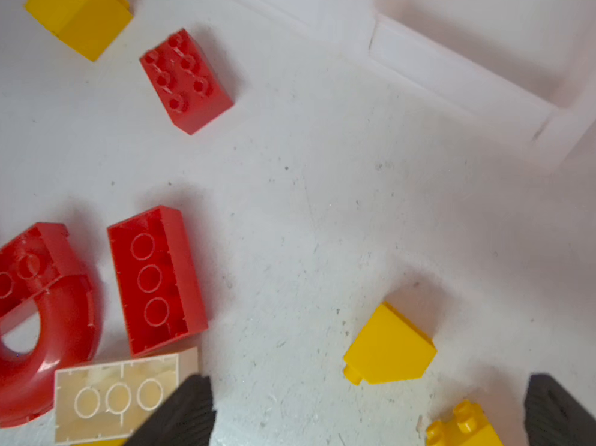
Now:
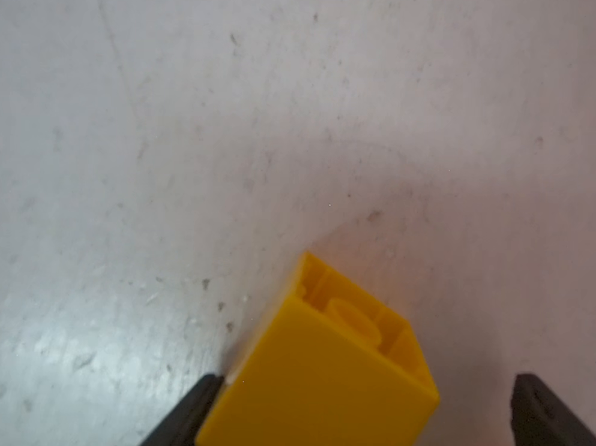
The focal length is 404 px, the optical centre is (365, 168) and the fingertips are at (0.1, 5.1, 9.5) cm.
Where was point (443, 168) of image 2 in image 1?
[448, 265]
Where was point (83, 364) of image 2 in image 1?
[280, 345]
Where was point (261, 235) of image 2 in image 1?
[364, 289]
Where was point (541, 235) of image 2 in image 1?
[498, 301]
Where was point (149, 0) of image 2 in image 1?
[324, 186]
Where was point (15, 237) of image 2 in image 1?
[260, 283]
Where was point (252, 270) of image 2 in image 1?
[358, 305]
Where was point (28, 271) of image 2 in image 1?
[263, 298]
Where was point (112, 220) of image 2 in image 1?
[300, 278]
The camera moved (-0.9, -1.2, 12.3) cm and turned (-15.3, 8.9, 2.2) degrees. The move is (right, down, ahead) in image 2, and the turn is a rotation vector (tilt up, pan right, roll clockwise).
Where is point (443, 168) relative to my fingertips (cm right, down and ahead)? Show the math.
Same point in image 1: (448, 265)
Lens distortion: small
Without the rotation = (448, 265) rotated by (15.3, -8.9, -2.2) degrees = (384, 152)
Parallax in x = 384 - 443 = -59 px
Pixels from centre = 384 - 365 = 19 px
Depth = (focal length × move right - pixels from centre × move ahead) / parallax = (404 × (-0.9) - 19 × 12.3) / (-59) = (-363.6 - 233.7) / (-59) = -597.3 / (-59) = 10.1 cm
Right of the camera = (x - centre x) × depth / focal length = (443 - 365) × 10.1 / 404 = 1.9 cm
Down from the camera = (y - centre y) × depth / focal length = (168 - 168) × 10.1 / 404 = 0.0 cm
From the fingertips = (right, down, depth) - fingertips = (1.9, 0.0, 10.1) - (0.1, 5.1, 9.5) = (1.8, -5.1, 0.6) cm
Between the fingers? no
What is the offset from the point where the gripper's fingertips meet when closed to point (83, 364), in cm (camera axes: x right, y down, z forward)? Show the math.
Same point in image 1: (280, 345)
Lens distortion: small
Without the rotation = (280, 345) rotated by (15.3, -8.9, -2.2) degrees = (226, 236)
Parallax in x = 226 - 83 = 143 px
Pixels from centre = 226 - 365 = -139 px
Depth = (focal length × move right - pixels from centre × move ahead) / parallax = (404 × (-0.9) - (-139) × 12.3) / 143 = (-363.6 - (-1709.7)) / 143 = 1346.1 / 143 = 9.4 cm
Right of the camera ≈ -6.6 cm
Down from the camera ≈ 4.3 cm
From the fingertips = (right, down, depth) - fingertips = (-6.6, 4.3, 9.4) - (0.1, 5.1, 9.5) = (-6.7, -0.8, -0.1) cm
Between the fingers? no
